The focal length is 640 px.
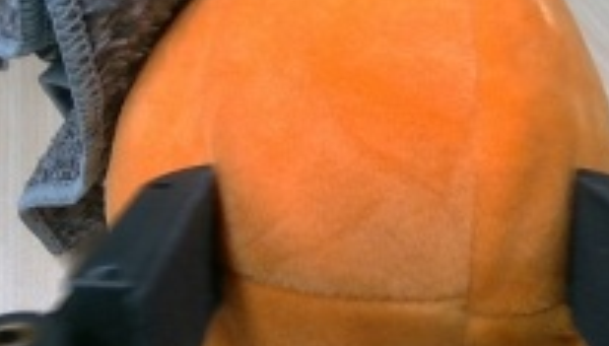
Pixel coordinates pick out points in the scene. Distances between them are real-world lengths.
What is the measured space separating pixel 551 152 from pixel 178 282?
2.08 inches

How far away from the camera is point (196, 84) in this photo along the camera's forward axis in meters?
0.097

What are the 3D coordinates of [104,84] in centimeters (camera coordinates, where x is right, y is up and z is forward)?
(-3.9, 1.8, 12.9)

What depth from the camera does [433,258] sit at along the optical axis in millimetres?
82

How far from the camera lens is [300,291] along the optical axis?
85mm

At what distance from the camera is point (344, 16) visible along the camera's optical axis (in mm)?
88

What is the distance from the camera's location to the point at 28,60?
0.943 feet

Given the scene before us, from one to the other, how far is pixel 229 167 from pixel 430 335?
3.5cm

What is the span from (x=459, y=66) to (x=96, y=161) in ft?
0.287

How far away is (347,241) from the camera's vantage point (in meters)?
0.083

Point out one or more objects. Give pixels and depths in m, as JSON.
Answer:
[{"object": "ball", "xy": [368, 167], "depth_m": 0.083}]

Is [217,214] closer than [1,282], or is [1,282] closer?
[217,214]

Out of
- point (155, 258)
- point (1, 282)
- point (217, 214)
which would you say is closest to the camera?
point (155, 258)

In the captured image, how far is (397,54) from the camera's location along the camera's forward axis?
85mm

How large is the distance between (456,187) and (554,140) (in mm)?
18

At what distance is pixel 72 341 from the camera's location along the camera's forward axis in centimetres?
6.5

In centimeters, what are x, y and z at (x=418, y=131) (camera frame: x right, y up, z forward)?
(1.5, 0.5, 8.3)

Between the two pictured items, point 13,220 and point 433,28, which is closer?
point 433,28
